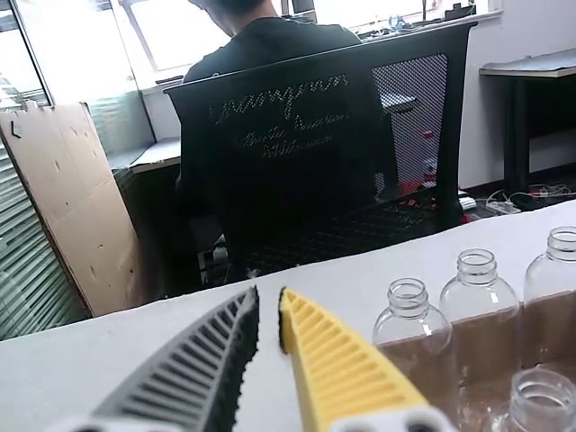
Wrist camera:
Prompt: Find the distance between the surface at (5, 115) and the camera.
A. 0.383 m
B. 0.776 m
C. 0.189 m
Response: B.

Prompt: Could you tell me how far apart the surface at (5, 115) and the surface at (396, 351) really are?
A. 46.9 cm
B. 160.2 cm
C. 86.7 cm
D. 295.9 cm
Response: C.

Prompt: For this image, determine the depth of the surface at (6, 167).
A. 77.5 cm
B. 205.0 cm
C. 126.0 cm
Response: A.

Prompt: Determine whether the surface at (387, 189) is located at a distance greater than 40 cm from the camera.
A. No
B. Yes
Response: B.

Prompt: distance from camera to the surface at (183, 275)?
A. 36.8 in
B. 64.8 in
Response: B.

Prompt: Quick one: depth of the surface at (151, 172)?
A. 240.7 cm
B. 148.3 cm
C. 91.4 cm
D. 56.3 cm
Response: B.

